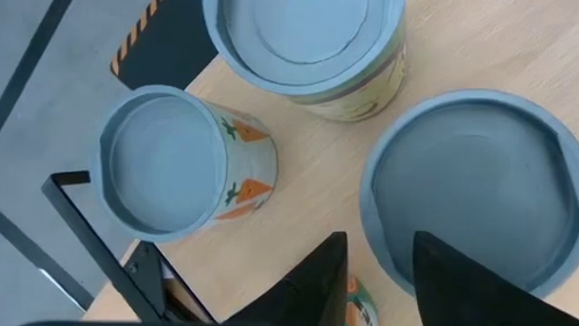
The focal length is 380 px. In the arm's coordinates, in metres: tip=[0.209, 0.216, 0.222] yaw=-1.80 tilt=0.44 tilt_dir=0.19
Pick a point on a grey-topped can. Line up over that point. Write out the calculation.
Grey-topped can: pixel (306, 24)
Where the gripper would land: (381, 242)
Offset right in the picture ≈ -0.024 m
Offset up in the picture ≈ 0.070 m
Picture right, in the arm's axes = (cos(yaw), sin(yaw)) = (cos(-1.80), sin(-1.80)) = (-0.227, -0.974)
Picture up, in the arm's axes = (-sin(yaw), cos(yaw)) = (0.974, -0.227)
Move = offset right * picture right + offset up * picture up = -0.024 * (-0.227, -0.974) + 0.070 * (0.974, -0.227) = (0.074, 0.007) m
New position = tip + move = (0.209, 0.216) + (0.074, 0.007) = (0.283, 0.223) m
Distance to move = sqrt(0.074^2 + 0.007^2) = 0.074 m
Lined up to begin with (within 0.02 m)? 0.074 >= 0.02, so no
